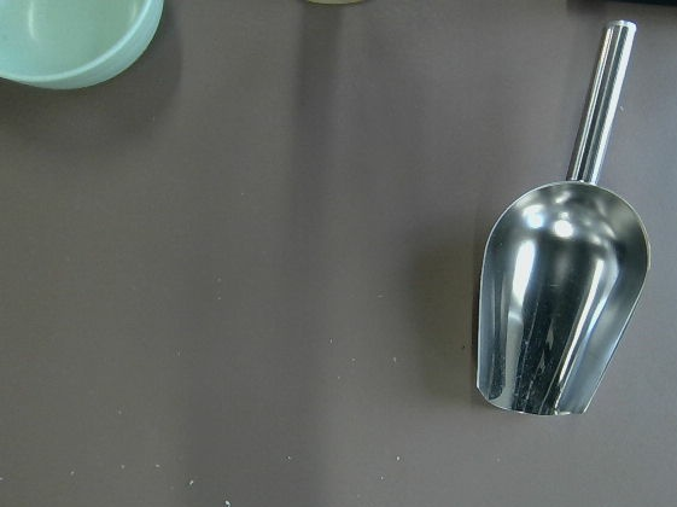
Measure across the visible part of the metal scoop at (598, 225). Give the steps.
Physical size ≈ 7.9 cm
Edges: (518, 199), (648, 242)
Size in the image = √((648 - 518)² + (242 - 199)²) = 137 px
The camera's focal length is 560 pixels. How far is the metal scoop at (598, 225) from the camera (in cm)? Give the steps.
Distance = focal length × physical size / size in the image = 560 × 7.9 / 137 = 32.3 cm
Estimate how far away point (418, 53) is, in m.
0.372
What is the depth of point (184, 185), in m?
0.367
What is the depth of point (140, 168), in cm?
36.7
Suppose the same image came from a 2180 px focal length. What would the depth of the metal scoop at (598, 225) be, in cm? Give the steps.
Distance = focal length × physical size / size in the image = 2180 × 7.9 / 137 = 125.7 cm
